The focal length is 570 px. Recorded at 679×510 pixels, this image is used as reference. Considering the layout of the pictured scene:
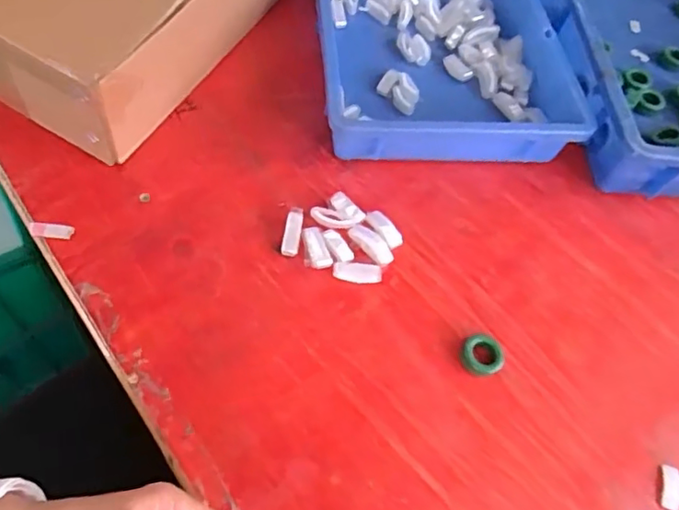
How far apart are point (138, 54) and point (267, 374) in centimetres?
27.8

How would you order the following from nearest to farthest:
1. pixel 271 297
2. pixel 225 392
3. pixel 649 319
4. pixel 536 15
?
1. pixel 225 392
2. pixel 271 297
3. pixel 649 319
4. pixel 536 15

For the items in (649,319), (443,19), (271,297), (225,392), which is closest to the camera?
(225,392)

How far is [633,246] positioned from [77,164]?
20.21 inches

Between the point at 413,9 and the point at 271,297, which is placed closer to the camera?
the point at 271,297

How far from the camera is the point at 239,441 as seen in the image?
41.2cm

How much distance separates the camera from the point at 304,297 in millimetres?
473

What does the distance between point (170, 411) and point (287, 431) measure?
0.086 m

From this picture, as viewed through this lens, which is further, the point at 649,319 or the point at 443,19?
the point at 443,19

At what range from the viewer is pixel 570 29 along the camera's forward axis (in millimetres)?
649

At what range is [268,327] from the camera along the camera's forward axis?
454mm

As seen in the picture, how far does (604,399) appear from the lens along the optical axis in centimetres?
48.0

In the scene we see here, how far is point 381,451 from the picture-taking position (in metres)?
0.423

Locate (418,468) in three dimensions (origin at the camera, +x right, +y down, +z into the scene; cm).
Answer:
(5.3, 14.8, 42.3)

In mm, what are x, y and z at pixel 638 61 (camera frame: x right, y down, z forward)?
(346, -228, 694)

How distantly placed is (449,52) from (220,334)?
1.333 ft

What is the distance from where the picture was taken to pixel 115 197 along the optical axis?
48.9 centimetres

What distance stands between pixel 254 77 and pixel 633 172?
1.239 ft

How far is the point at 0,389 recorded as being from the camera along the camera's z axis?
3.094 ft

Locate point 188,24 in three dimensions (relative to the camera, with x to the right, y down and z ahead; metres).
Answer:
(-0.138, -0.210, 0.493)

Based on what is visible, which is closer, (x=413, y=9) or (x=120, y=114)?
(x=120, y=114)

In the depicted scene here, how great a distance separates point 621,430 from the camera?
470 mm

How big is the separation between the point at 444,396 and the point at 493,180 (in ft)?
0.733
